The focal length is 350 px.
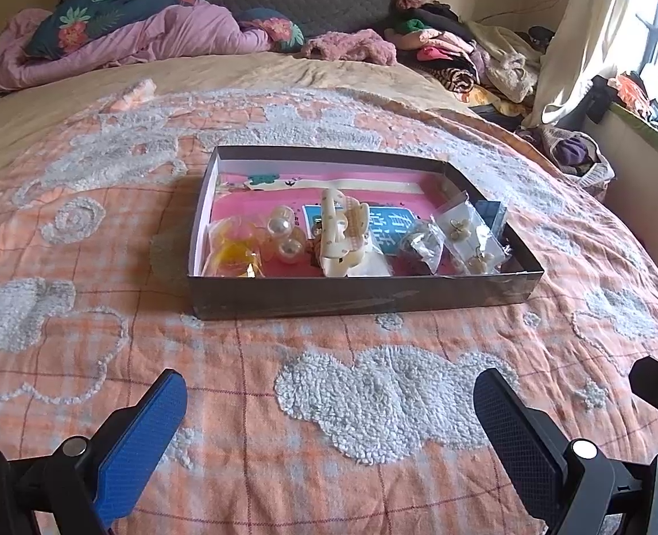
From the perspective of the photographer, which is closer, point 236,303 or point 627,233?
point 236,303

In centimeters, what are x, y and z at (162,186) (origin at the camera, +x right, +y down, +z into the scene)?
(-18.9, -9.3, 36.5)

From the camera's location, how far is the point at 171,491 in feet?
0.498

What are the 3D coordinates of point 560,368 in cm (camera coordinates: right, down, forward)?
(20.3, 8.7, 25.3)

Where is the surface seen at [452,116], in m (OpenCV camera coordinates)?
(0.314, -0.386, 0.805)

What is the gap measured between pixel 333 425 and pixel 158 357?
121 mm

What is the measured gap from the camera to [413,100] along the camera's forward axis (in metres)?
0.890

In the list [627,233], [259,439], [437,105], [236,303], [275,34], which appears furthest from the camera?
[275,34]

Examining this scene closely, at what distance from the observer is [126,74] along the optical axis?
933mm

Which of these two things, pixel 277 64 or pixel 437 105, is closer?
pixel 437 105

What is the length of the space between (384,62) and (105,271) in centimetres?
146.9

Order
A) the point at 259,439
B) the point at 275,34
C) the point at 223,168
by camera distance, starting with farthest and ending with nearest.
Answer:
the point at 275,34 → the point at 223,168 → the point at 259,439

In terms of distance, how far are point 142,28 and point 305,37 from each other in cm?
95.1

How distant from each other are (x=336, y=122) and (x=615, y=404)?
2.013ft

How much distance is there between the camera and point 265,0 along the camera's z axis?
1.540 m

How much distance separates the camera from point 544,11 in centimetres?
145.3

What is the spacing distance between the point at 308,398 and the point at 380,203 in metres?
0.253

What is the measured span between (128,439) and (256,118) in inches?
23.70

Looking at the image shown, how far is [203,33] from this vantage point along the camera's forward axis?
1.154 metres

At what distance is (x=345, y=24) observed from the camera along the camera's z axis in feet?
5.546

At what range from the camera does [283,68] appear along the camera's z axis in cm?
105.5

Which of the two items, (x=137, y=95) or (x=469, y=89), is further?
(x=469, y=89)

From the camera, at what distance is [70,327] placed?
20.5cm
